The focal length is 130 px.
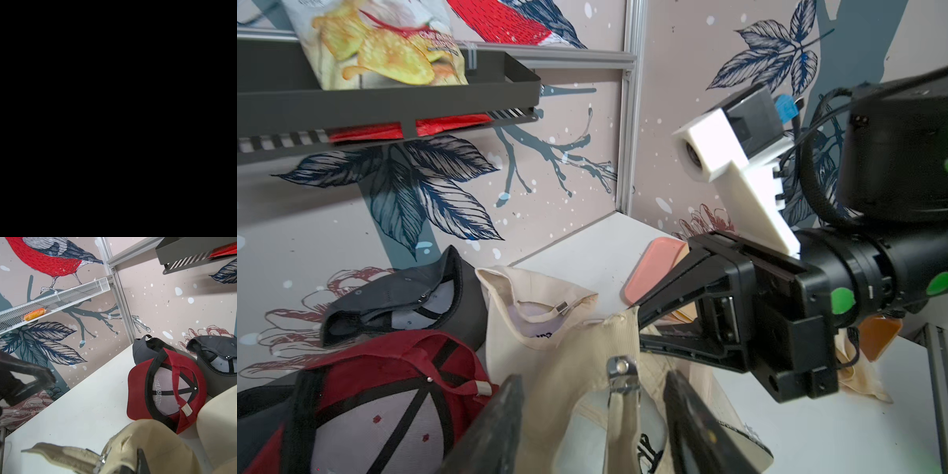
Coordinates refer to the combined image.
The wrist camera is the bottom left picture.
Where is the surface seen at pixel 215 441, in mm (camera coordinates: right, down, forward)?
(202, 168, 254)

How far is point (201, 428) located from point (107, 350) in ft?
2.053

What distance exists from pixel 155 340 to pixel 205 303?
0.230 m

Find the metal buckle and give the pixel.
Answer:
(102,459)

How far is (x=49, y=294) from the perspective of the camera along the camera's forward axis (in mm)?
609

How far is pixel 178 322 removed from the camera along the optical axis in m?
0.573

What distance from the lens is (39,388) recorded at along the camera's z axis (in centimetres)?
15.0

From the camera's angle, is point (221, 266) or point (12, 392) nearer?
point (12, 392)

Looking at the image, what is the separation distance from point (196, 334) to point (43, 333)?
66.7 cm

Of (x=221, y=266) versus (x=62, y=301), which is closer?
(x=221, y=266)

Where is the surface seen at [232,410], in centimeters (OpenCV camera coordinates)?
(23.4, 10.6, 24.7)

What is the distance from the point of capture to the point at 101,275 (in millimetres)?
699

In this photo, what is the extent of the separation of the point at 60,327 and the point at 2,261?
26.9 centimetres

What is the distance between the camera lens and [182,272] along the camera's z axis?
0.460 meters

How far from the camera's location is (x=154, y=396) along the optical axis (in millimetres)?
422

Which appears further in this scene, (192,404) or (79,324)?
(79,324)

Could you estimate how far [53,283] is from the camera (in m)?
0.606

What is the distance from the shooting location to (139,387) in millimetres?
448
